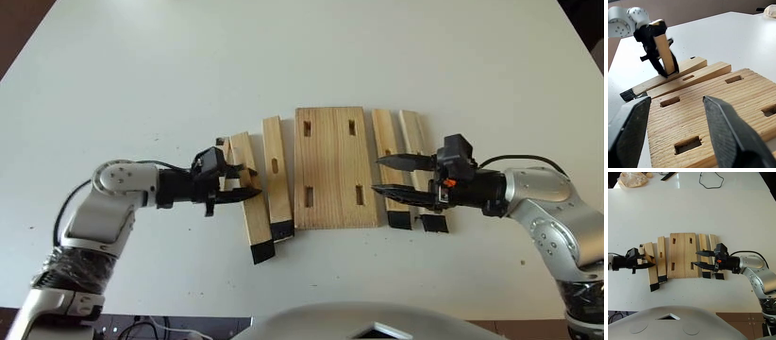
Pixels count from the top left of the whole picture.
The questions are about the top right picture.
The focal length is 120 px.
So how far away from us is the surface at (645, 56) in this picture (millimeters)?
About 277 mm.
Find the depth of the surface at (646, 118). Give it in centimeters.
About 8.7 cm.
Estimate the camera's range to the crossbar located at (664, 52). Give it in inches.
About 10.1 in.
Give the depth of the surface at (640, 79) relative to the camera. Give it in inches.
About 12.8 in.
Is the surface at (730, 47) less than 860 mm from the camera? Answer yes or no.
Yes.
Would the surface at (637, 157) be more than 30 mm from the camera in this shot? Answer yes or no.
Yes.
